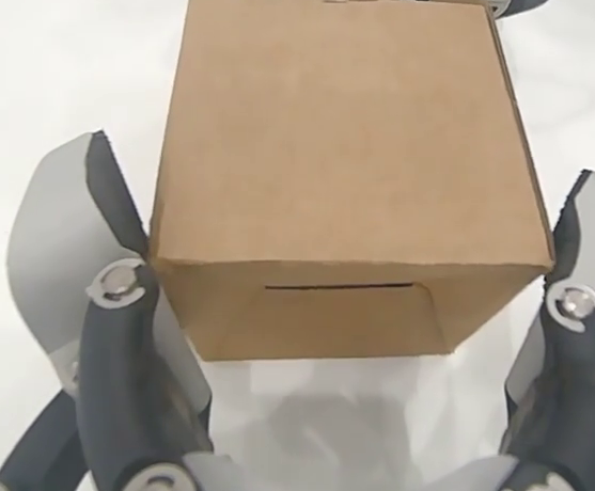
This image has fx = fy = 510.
For this image, determine the depth of the carton at pixel [341, 128]. Answer in cm. Roughly is fine. Just the number.
Answer:
11
How much distance separates the camera from the point at [45, 126], in cm? Roughly is fine. Just the number.
Answer:
21
Could you estimate how far the point at [249, 421] is from the camera, in cm? Roughly is fine. Just the number.
Answer:
16
